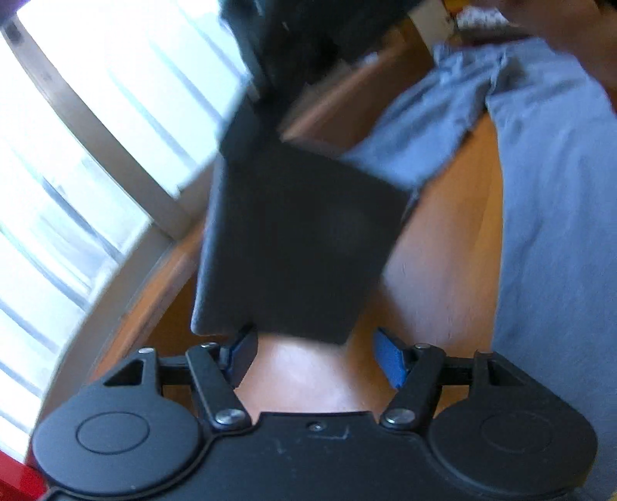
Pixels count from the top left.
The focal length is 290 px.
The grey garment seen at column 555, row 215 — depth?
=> Somewhere near 15.0 centimeters.
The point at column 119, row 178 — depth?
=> Somewhere near 31.9 centimeters.
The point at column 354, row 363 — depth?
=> Somewhere near 18.3 centimeters.
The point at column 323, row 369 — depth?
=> Somewhere near 19.3 centimeters.
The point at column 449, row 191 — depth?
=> Somewhere near 24.1 centimeters.
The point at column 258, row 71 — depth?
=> Somewhere near 8.1 centimeters.
